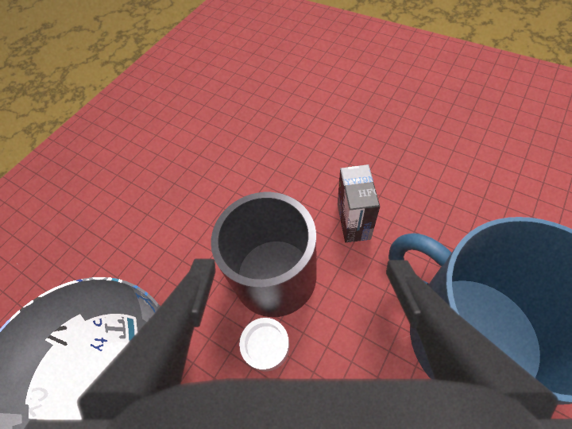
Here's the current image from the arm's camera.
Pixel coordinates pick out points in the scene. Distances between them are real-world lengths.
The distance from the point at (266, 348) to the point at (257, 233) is 8 centimeters.
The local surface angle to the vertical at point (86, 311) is 37°.
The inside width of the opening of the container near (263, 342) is 3 centimeters.
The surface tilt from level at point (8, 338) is 76°.
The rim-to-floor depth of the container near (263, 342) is 1 centimeter.
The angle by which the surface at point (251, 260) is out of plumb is 90°.
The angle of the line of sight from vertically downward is 31°.
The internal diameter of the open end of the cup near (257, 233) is 6 centimeters.
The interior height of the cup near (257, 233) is 7 centimeters.
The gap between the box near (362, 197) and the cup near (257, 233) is 3 centimeters.
